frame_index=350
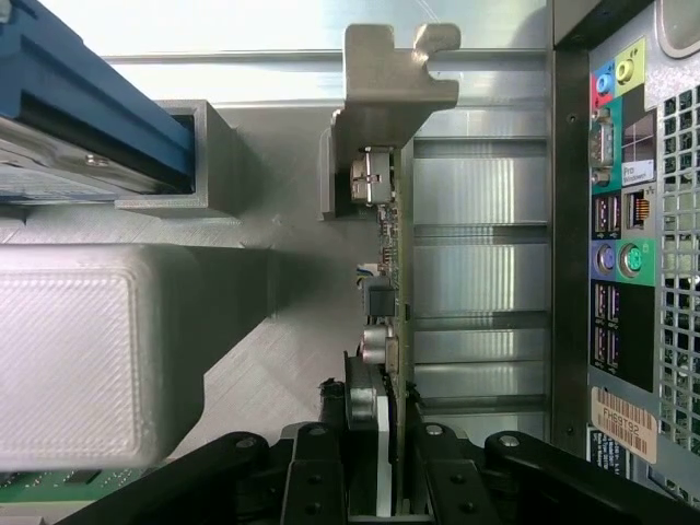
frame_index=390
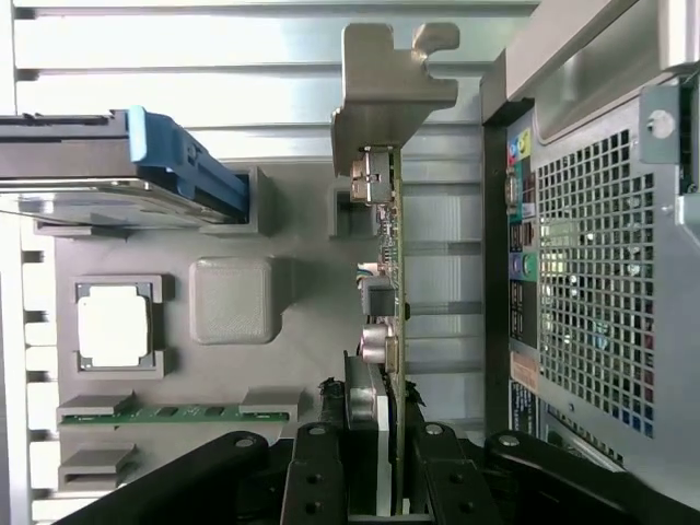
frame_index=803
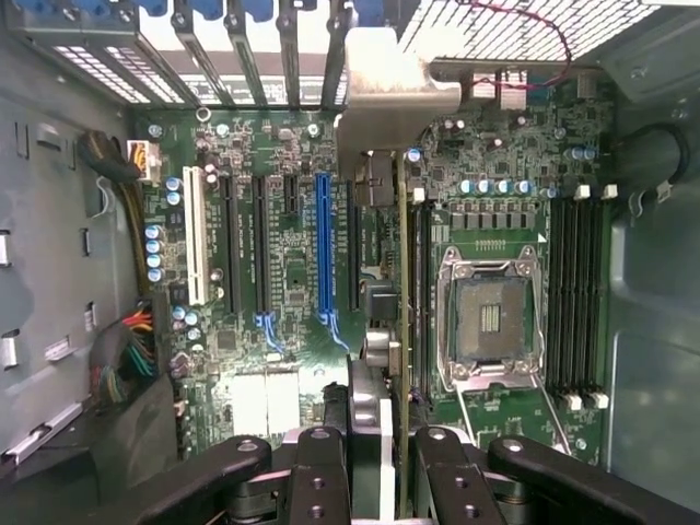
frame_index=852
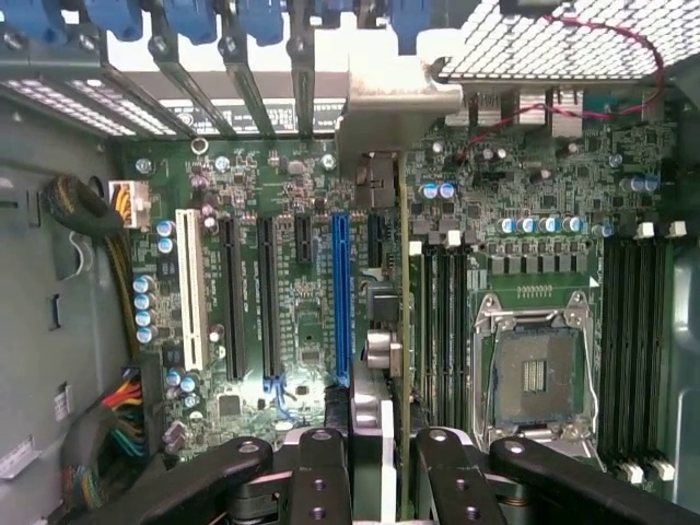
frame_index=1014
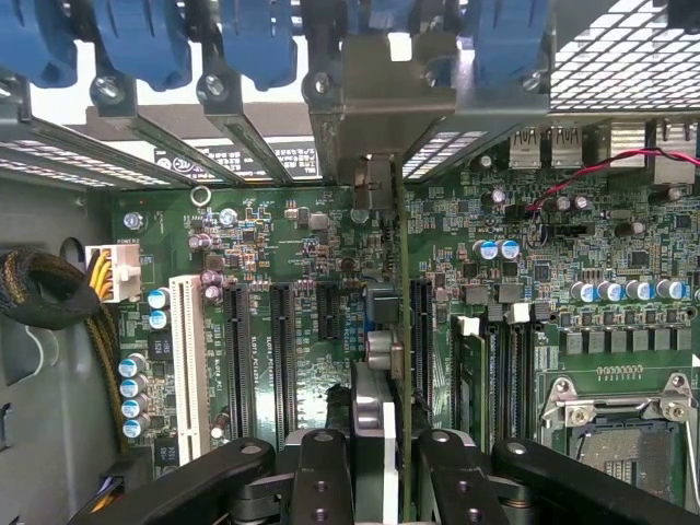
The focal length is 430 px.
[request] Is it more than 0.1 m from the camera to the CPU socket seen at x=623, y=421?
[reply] Yep
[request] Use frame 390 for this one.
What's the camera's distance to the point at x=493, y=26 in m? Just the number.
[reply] 0.285
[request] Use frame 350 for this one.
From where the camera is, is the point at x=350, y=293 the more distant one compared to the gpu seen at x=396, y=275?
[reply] Yep
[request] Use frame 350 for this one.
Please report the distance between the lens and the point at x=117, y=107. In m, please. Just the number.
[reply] 0.105
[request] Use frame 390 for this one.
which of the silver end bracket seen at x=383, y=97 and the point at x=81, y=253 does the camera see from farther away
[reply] point at x=81, y=253
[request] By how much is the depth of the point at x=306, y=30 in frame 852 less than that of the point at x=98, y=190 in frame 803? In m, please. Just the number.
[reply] 0.104
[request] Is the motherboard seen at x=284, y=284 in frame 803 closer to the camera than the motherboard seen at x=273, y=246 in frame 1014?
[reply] Nope
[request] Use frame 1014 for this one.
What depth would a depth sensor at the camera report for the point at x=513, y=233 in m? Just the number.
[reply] 0.195
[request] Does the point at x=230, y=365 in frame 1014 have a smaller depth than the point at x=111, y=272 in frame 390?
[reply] Yep
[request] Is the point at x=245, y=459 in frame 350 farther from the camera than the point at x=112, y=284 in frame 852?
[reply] Nope
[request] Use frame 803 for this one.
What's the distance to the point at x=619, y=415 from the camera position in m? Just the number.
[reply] 0.306
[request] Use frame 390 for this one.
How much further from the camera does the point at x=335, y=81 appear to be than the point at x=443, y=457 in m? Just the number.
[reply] 0.193
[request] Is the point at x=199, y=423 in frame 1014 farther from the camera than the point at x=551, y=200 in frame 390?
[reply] Nope
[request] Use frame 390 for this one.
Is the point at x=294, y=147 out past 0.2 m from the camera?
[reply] Yep
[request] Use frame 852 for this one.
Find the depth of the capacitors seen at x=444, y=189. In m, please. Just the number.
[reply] 0.238
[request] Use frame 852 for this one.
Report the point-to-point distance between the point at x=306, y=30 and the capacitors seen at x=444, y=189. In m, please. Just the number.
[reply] 0.131
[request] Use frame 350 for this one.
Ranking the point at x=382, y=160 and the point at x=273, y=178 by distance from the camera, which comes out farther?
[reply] point at x=273, y=178
